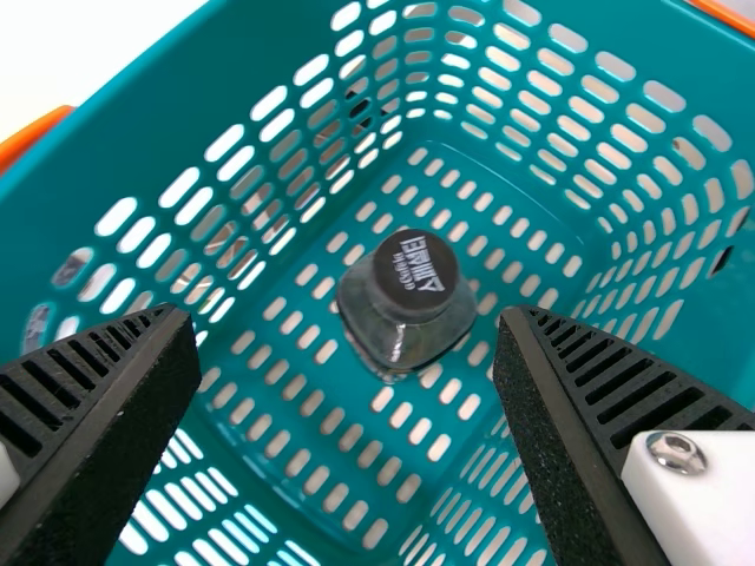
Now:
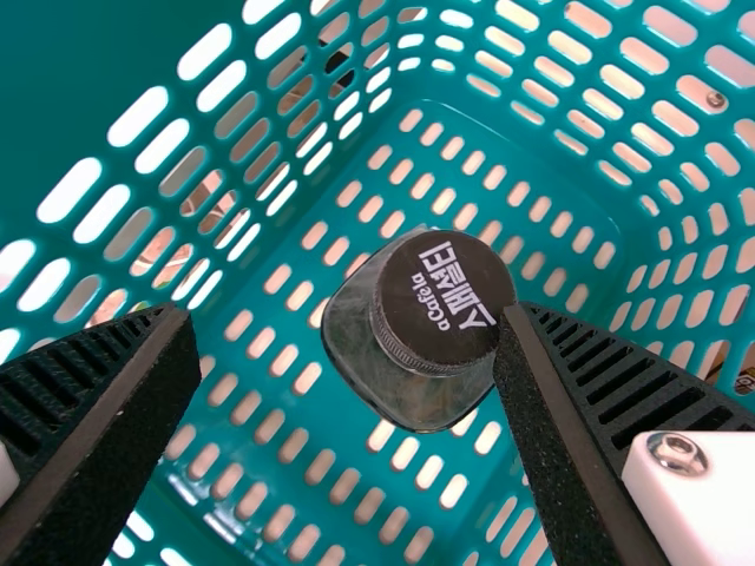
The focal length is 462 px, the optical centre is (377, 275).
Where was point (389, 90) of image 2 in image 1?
[400, 132]
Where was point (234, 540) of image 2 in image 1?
[263, 476]
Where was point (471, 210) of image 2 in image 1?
[463, 227]
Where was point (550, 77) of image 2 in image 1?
[522, 124]
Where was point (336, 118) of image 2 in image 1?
[357, 152]
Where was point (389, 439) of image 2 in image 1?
[389, 402]
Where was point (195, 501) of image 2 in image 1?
[235, 443]
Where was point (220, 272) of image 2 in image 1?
[263, 264]
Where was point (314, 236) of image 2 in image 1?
[337, 243]
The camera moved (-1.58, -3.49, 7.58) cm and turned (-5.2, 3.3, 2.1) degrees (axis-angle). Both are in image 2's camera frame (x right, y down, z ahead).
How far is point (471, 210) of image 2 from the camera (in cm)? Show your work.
In image 1: (463, 227)
Lens distortion: small
Without the rotation = (463, 227) rotated by (5.2, -3.3, -2.1) degrees = (434, 182)
Disparity in x = 434 - 471 = -37 px
Pixels from centre = 434 - 377 = 57 px
Depth = (focal length * move right - pixels from centre * move ahead) / disparity = (462 * (-1.58) - 57 * 7.58) / (-37) = (-729.96 - 432.06) / (-37) = -1162.02 / (-37) = 31.4 cm
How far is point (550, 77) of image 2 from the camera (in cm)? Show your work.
In image 1: (522, 124)
Lens distortion: small
Without the rotation = (522, 124) rotated by (5.2, -3.3, -2.1) degrees = (491, 74)
Disparity in x = 491 - 550 = -59 px
Pixels from centre = 491 - 377 = 114 px
Depth = (focal length * move right - pixels from centre * move ahead) / disparity = (462 * (-1.58) - 114 * 7.58) / (-59) = (-729.96 - 864.12) / (-59) = -1594.08 / (-59) = 27.0 cm
